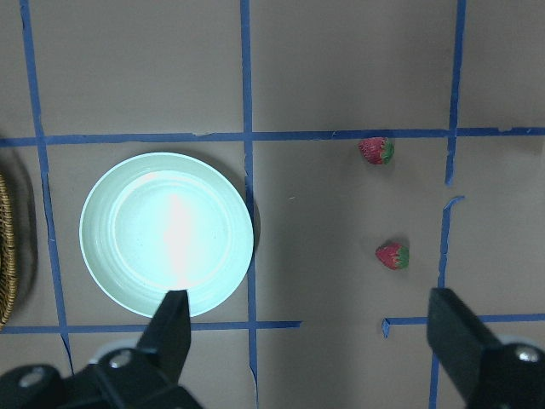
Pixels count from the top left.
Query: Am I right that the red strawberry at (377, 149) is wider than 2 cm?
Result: yes
